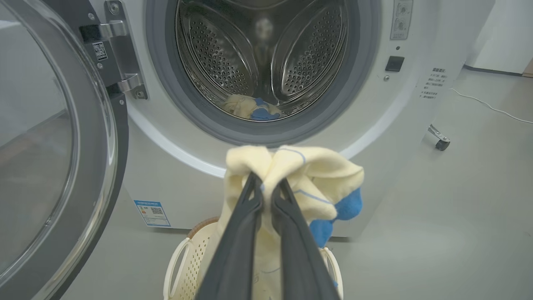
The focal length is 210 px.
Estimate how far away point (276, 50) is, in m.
0.34
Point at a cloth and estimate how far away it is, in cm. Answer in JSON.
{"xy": [248, 107], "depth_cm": 40.2}
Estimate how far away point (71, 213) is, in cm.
21.6
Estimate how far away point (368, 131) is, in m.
0.37
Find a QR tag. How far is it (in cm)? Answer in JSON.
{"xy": [98, 47], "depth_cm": 24.6}
